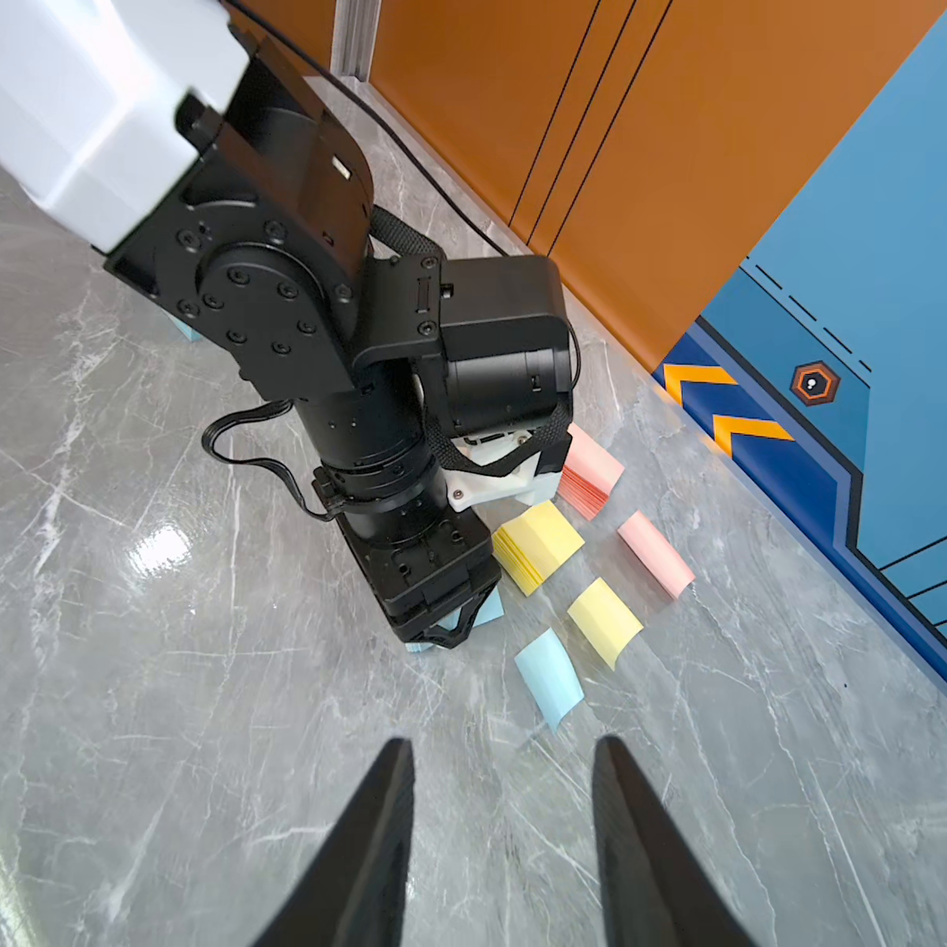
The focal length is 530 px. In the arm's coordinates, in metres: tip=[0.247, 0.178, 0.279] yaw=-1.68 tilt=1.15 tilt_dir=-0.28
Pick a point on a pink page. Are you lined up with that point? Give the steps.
Pink page: pixel (645, 540)
Where the gripper would land if lowered vertically: (333, 856)
Error right in the picture ≈ 0.230 m
Error up in the picture ≈ 0.228 m
Picture right, in the arm's axes = (cos(yaw), sin(yaw)) = (cos(-1.68), sin(-1.68)) = (-0.109, -0.994)
Picture up, in the arm's axes = (-sin(yaw), cos(yaw)) = (0.994, -0.109)
Move = error right × picture right + error up × picture up = 0.230 × (-0.109, -0.994) + 0.228 × (0.994, -0.109) = (0.202, -0.253) m
Target = tip + move = (0.247, 0.178) + (0.202, -0.253) = (0.449, -0.075) m
Distance to move = √(0.202² + (-0.253)²) = 0.324 m
Lined up (within 0.02 m)? 0.324 ≥ 0.02, so no
